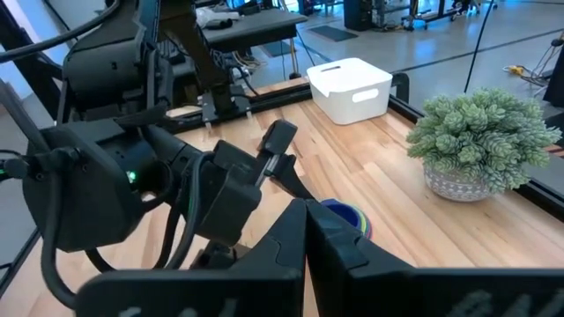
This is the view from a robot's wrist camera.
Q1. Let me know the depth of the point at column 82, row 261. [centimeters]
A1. 42.2 cm.

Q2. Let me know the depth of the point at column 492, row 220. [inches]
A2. 14.2 in.

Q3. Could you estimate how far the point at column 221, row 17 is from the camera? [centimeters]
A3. 114.3 cm.

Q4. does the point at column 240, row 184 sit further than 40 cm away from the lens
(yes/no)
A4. No.

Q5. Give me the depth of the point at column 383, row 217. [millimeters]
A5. 397 mm.

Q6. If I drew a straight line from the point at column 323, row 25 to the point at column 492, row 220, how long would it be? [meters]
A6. 5.712 m.

